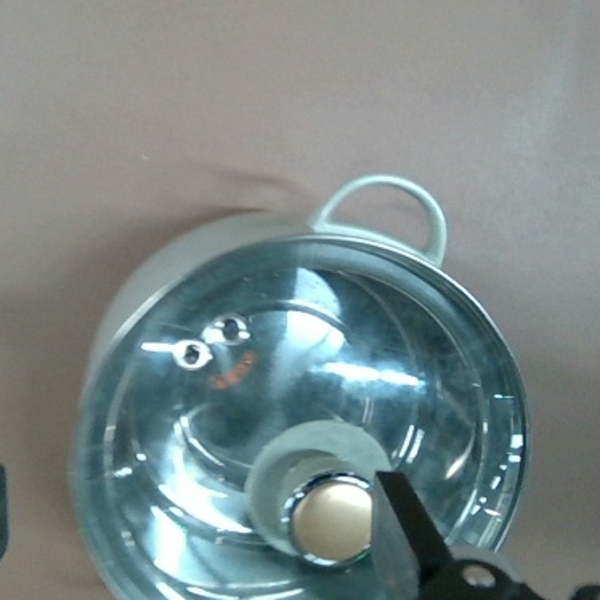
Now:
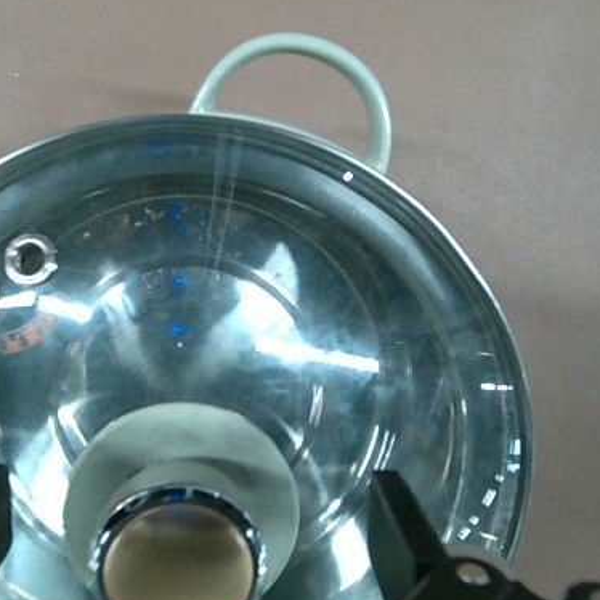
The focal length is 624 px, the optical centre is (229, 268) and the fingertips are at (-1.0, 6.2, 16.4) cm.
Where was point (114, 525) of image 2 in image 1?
[296, 496]
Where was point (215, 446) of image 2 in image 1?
[345, 446]
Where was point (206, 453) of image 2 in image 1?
[340, 450]
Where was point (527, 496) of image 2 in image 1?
[525, 480]
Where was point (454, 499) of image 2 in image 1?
[473, 480]
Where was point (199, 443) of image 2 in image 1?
[336, 444]
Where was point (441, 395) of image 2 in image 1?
[463, 403]
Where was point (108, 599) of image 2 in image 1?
[296, 540]
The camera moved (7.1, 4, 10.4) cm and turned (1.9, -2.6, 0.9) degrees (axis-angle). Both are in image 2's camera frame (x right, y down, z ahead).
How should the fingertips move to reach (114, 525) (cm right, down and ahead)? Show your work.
Same point in image 1: (296, 496)
Lens distortion: small
Corrected for the turn = (296, 496) rotated by (-1.9, 2.6, -0.9) degrees = (330, 520)
Disparity in x = 330 − 114 = 216 px
Pixels from centre = 330 − 229 = 101 px
Depth = (focal length × move right − pixels from centre × move ahead) ÷ disparity = (624 × 7.1 − 101 × 10.4) ÷ 216 = (4430.4 − 1050.4) ÷ 216 = 3380 ÷ 216 = 15.6 cm
Right of the camera = (x − centre x) × depth ÷ focal length = (114 − 229) × 15.6 ÷ 624 = -2.9 cm
Down from the camera = (y − centre y) × depth ÷ focal length = (525 − 268) × 15.6 ÷ 624 = 6.4 cm
Offset = (right, down, depth) − fingertips = (-2.9, 6.4, 15.6) − (-1.0, 6.2, 16.4) = (-1.9, 0.2, -0.8) cm
Between the fingers? yes
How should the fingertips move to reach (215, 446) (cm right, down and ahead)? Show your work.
Same point in image 1: (345, 446)
Lens distortion: small
Corrected for the turn = (345, 446) rotated by (-1.9, 2.6, -0.9) degrees = (379, 468)
Disparity in x = 379 − 215 = 164 px
Pixels from centre = 379 − 229 = 150 px
Depth = (focal length × move right − pixels from centre × move ahead) ÷ disparity = (624 × 7.1 − 150 × 10.4) ÷ 164 = (4430.4 − 1560) ÷ 164 = 2870.4 ÷ 164 = 17.5 cm
Right of the camera = (x − centre x) × depth ÷ focal length = (215 − 229) × 17.5 ÷ 624 = -0.4 cm
Down from the camera = (y − centre y) × depth ÷ focal length = (446 − 268) × 17.5 ÷ 624 = 5.0 cm
Offset = (right, down, depth) − fingertips = (-0.4, 5.0, 17.5) − (-1.0, 6.2, 16.4) = (0.6, -1.2, 1.1) cm
Between the fingers? maybe
